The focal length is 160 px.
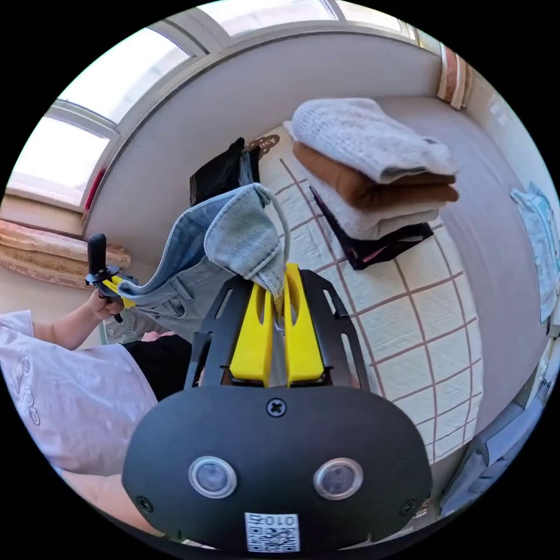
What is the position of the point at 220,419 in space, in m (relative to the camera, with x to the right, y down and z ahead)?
(-0.019, 0.045, 0.041)

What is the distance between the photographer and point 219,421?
0.132 ft

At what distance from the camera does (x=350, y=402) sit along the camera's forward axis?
45mm

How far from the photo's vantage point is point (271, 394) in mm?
49

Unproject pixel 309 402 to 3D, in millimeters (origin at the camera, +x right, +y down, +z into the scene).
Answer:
(10, 40, 46)

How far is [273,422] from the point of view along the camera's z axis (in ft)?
0.135

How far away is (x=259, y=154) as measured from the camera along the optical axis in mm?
700

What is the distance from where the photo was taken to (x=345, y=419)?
0.041 m

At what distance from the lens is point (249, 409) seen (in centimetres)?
4.4

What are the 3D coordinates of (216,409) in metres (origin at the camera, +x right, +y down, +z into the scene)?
(-0.021, 0.043, 0.043)

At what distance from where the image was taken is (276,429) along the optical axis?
0.039 m

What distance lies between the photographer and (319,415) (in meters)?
0.043
